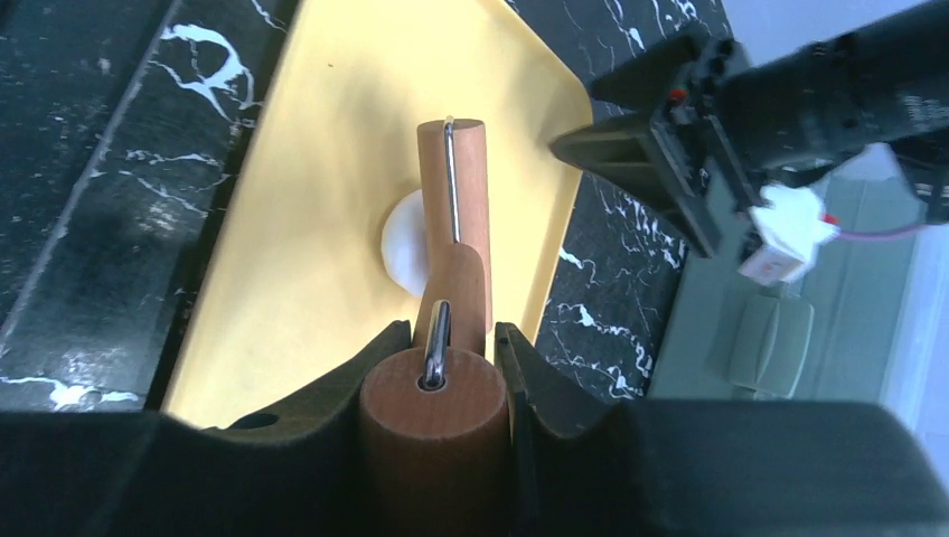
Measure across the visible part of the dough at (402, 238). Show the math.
Physical span ≈ 4.8 cm
Endpoints: (399, 201), (408, 293)
Span in pixels = √((408 - 399)² + (293 - 201)²) = 92 px
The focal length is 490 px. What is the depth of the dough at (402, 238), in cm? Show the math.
Depth = focal length × physical span / span in pixels = 490 × 4.8 / 92 = 25.6 cm
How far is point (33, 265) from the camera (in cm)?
16.3
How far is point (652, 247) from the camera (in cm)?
48.9
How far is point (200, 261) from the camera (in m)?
0.20
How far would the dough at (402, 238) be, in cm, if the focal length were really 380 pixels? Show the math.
Depth = focal length × physical span / span in pixels = 380 × 4.8 / 92 = 19.8 cm
